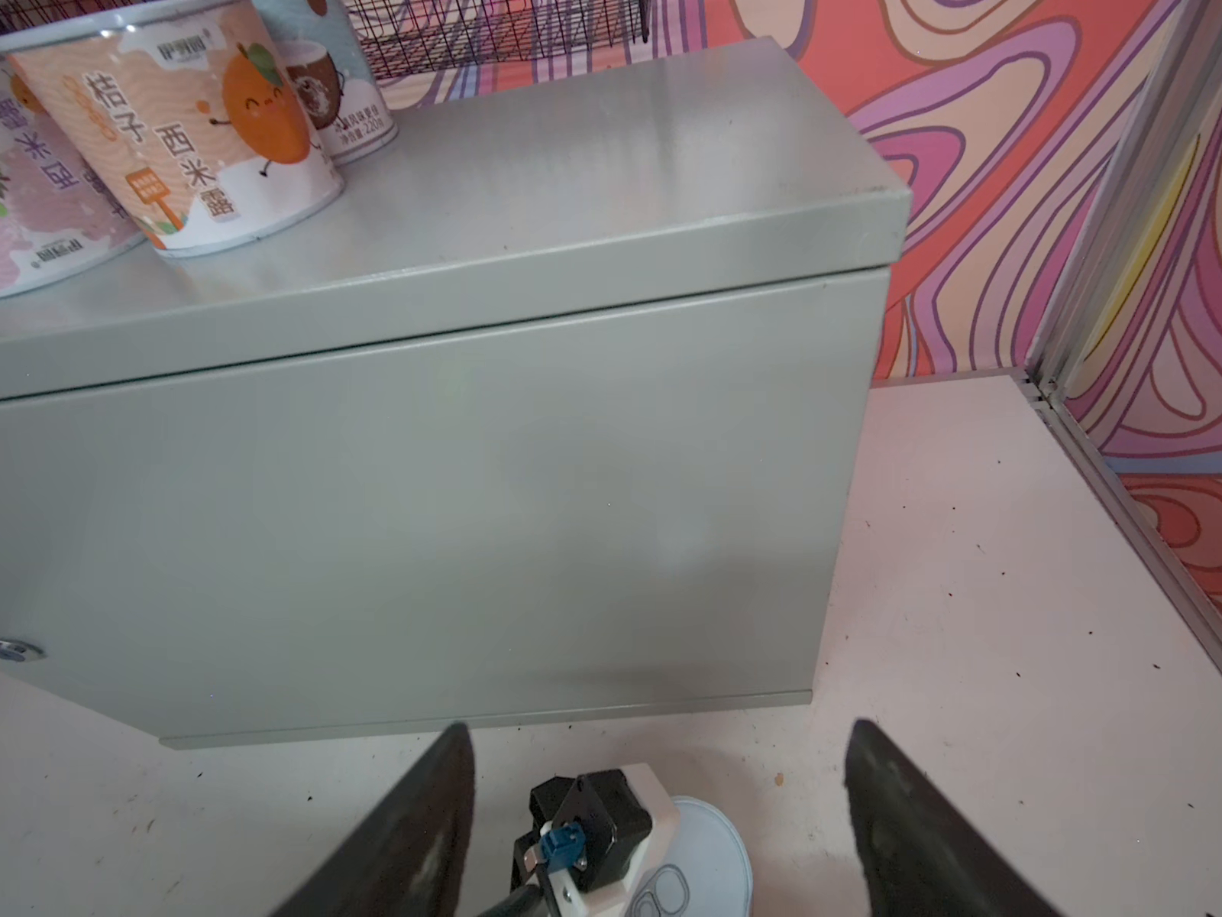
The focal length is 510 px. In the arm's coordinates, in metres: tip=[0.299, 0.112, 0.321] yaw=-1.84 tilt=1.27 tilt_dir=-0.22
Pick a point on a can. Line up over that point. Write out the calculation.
Can: at (163, 84)
Spot straight below the gripper: below the image
Error right in the image ≈ -0.137 m
Error up in the image ≈ 0.160 m
Image right, in the arm's axes = (cos(yaw), sin(yaw)) = (cos(-1.84), sin(-1.84)) = (-0.266, -0.964)
Image up, in the arm's axes = (-sin(yaw), cos(yaw)) = (0.964, -0.266)
Move = error right × image right + error up × image up = -0.137 × (-0.266, -0.964) + 0.160 × (0.964, -0.266) = (0.191, 0.090) m
Goal = tip + move = (0.299, 0.112) + (0.191, 0.090) = (0.490, 0.202) m
Distance to move = √(0.191² + 0.090²) = 0.211 m
Already lined up (within 0.02 m)? 0.211 ≥ 0.02, so no
